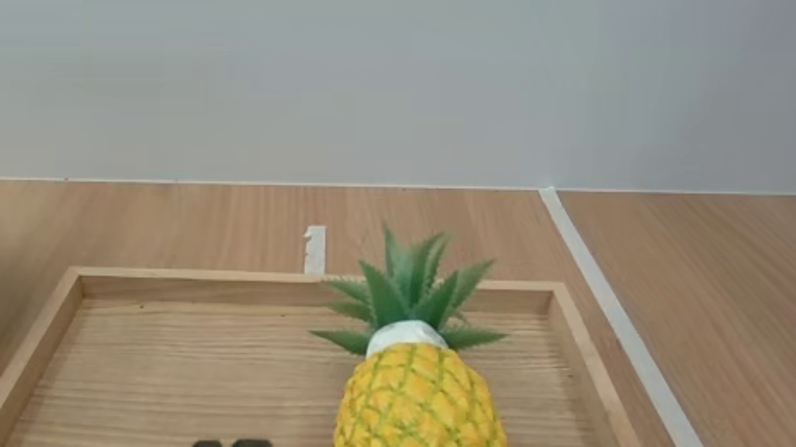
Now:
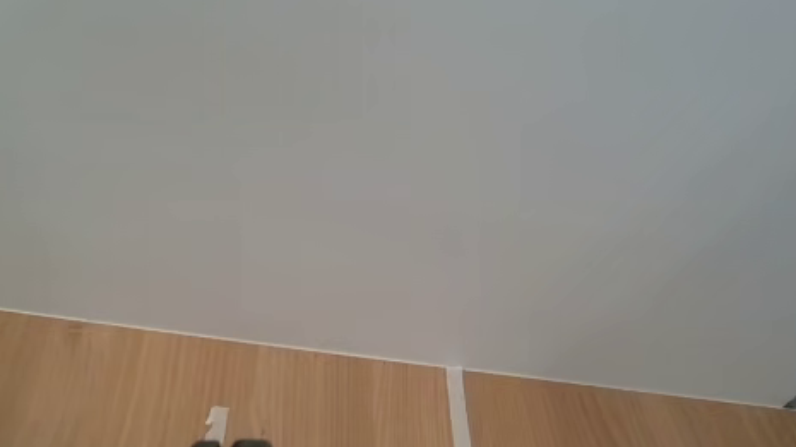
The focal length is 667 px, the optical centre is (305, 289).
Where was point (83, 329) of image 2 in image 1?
[172, 187]
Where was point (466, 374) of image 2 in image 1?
[560, 192]
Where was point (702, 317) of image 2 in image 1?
out of view
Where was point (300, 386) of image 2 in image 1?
[393, 208]
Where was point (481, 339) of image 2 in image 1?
[570, 145]
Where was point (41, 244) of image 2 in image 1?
[132, 86]
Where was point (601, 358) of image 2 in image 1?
[698, 153]
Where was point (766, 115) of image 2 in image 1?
out of view
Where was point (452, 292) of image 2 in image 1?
[535, 83]
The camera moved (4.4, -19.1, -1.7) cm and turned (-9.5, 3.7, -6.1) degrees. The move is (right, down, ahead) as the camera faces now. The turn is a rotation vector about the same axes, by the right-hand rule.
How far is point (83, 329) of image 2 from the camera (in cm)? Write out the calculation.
Same point in image 1: (172, 187)
Lens distortion: small
Without the rotation = (172, 187) rotated by (9.5, -3.7, 6.1) degrees = (138, 50)
Parallax in y = 50 - 329 = -279 px
Pixels from centre = 50 - 289 = -239 px
Depth = (focal length * move down - pixels from centre * move ahead) / parallax = (667 * (-19.1) - (-239) * (-1.7)) / (-279) = (-12739.7 - 406.3) / (-279) = -13146 / (-279) = 47.1 cm
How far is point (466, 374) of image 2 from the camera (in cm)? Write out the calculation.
Same point in image 1: (560, 192)
Lens distortion: small
Without the rotation = (560, 192) rotated by (9.5, -3.7, 6.1) degrees = (535, 105)
Parallax in y = 105 - 374 = -269 px
Pixels from centre = 105 - 289 = -184 px
Depth = (focal length * move down - pixels from centre * move ahead) / parallax = (667 * (-19.1) - (-184) * (-1.7)) / (-269) = (-12739.7 - 312.8) / (-269) = -13052.5 / (-269) = 48.5 cm
